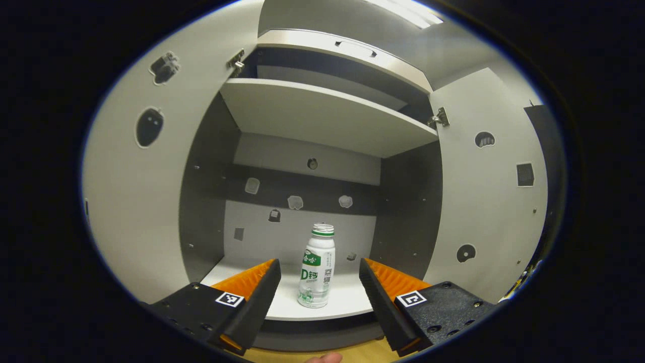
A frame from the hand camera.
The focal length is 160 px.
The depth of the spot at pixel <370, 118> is 0.299 m.
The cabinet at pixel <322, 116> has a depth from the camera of 0.319 m.
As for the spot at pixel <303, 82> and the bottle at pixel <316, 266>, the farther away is the spot at pixel <303, 82>.
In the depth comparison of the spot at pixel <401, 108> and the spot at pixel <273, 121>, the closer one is the spot at pixel <273, 121>.
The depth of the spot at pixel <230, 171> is 0.404 m.
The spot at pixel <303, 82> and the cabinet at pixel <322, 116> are 0.197 m apart.
